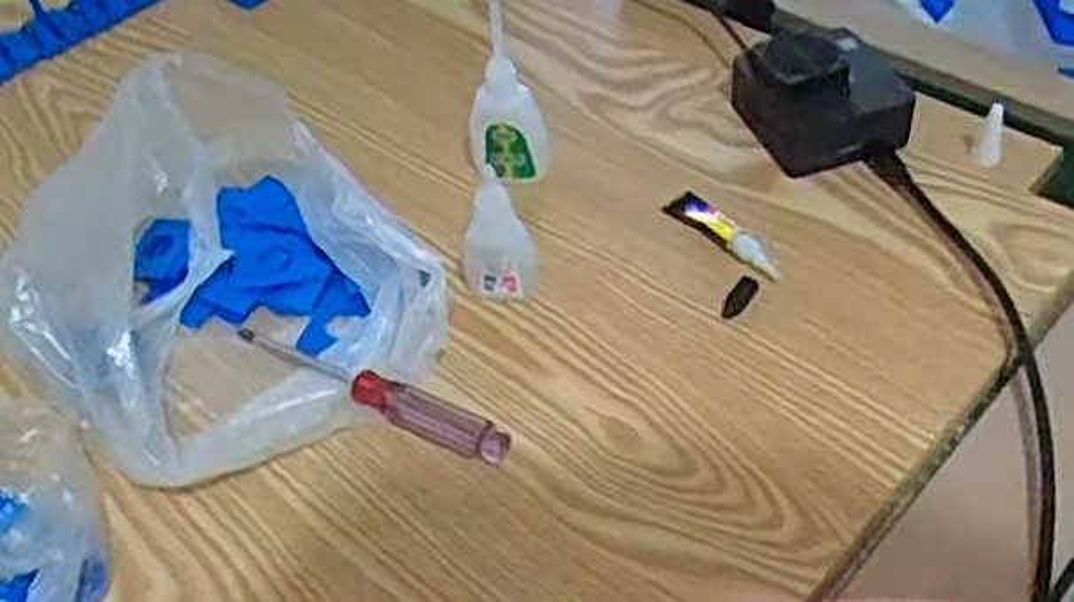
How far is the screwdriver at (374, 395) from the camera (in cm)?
49.5
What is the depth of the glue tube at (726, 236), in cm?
55.0
